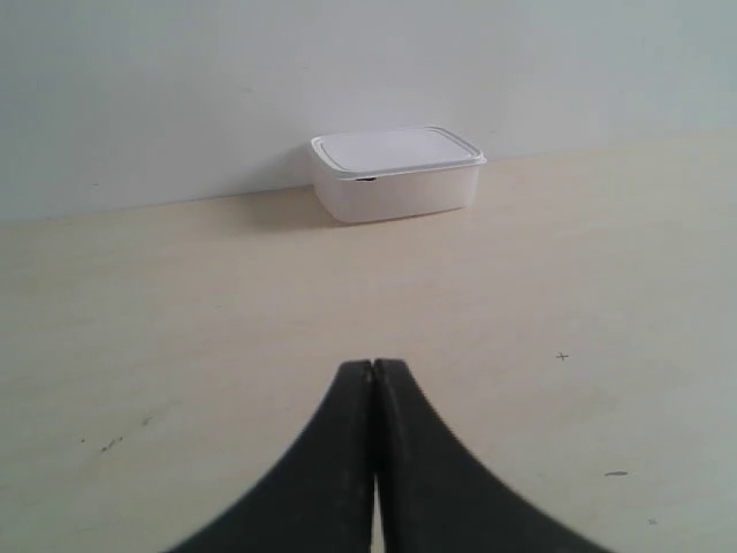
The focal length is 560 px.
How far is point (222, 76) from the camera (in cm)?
60.6
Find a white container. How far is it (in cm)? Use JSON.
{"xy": [396, 173], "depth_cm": 59.6}
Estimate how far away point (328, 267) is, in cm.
53.9
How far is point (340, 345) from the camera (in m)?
0.44
